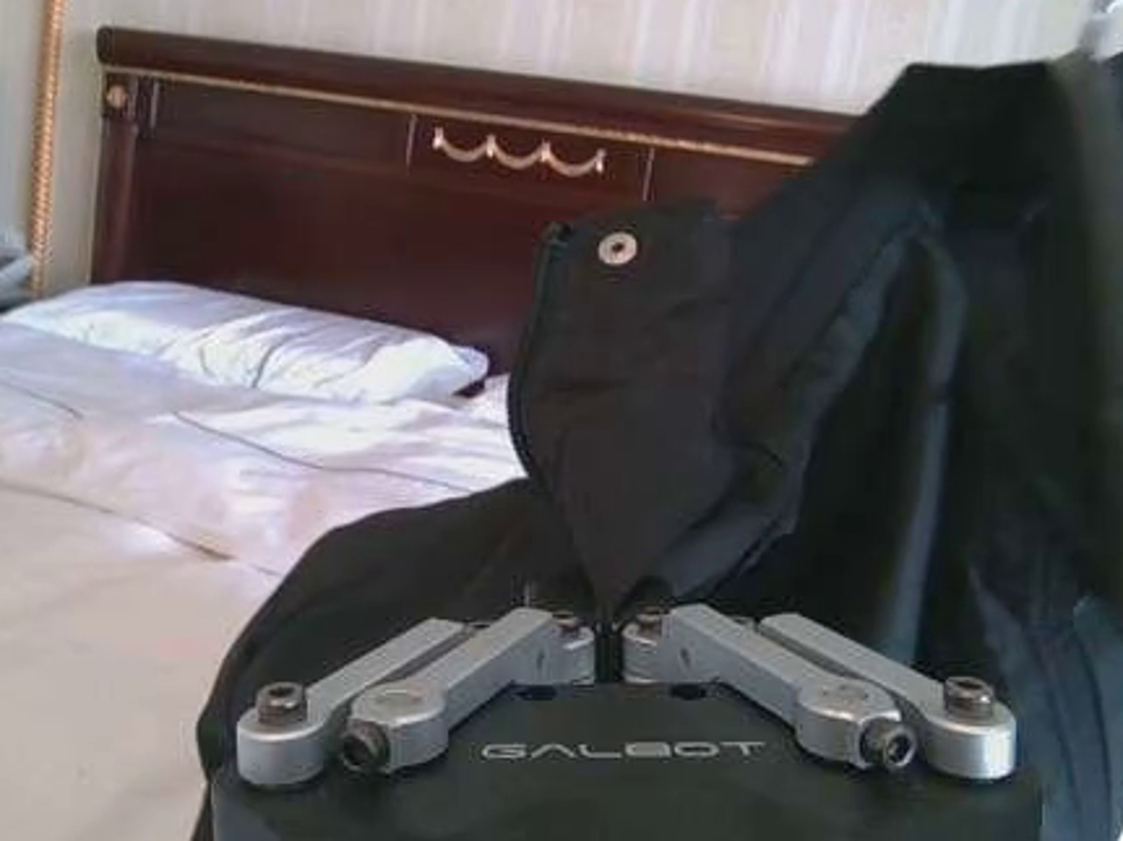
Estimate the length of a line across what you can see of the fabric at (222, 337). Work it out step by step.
Real span: about 80.0 cm
Opposite edges: (43, 302), (468, 386)
Span in pixels = sqrt((468 - 43)^2 + (386 - 302)^2) = 433 px
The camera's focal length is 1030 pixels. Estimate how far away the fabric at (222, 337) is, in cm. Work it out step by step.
Distance = focal length * real span / span in pixels = 1030 * 80.0 / 433 = 190.3 cm
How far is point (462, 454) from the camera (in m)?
1.206
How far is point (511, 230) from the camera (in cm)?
199.5
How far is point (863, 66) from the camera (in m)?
1.807
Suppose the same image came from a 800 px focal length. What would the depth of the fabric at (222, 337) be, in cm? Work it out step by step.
Distance = focal length * real span / span in pixels = 800 * 80.0 / 433 = 147.8 cm
